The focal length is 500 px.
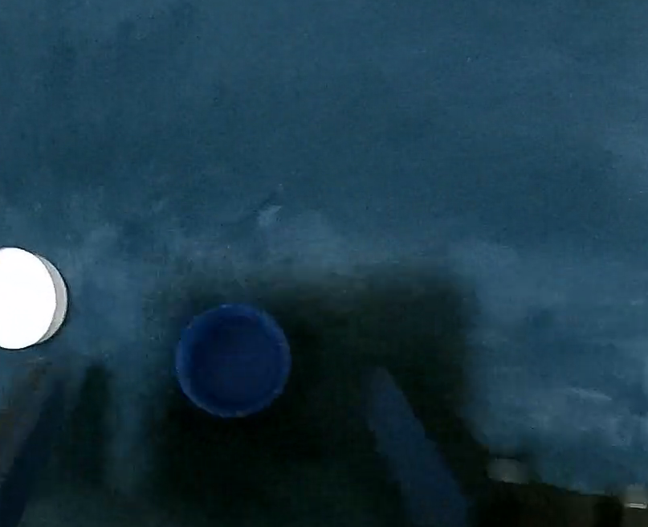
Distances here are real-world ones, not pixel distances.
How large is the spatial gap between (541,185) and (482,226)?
0.03 metres

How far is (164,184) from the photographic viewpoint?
16.0cm

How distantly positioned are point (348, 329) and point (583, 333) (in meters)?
0.09

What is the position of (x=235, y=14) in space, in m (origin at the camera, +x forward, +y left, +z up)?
(0.184, 0.032, 0.103)

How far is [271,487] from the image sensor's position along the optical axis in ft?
0.45

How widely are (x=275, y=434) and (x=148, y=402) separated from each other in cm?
4.0

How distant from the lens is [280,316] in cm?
15.0

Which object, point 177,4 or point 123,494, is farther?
point 177,4

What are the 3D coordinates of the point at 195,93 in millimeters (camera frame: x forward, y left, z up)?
(172, 46, 63)

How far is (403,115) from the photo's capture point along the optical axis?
0.564ft

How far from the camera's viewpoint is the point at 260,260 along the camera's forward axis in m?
0.15

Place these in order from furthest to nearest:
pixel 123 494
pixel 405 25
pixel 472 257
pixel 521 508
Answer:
1. pixel 405 25
2. pixel 472 257
3. pixel 123 494
4. pixel 521 508

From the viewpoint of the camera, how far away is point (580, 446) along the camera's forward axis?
150mm

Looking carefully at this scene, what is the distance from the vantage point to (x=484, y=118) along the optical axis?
174 millimetres

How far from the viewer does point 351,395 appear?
146 mm

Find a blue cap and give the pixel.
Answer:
[234, 349]

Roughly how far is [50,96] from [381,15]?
0.14 m

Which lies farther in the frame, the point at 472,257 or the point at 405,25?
the point at 405,25
